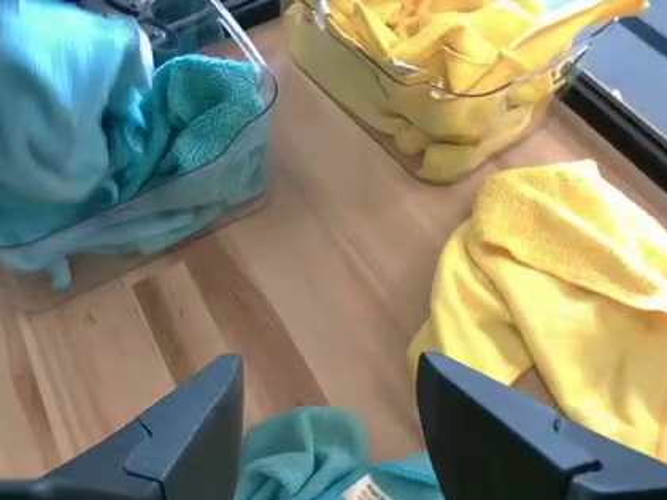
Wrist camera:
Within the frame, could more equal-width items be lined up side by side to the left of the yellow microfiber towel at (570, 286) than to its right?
yes
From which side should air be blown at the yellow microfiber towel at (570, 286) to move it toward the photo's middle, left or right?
right
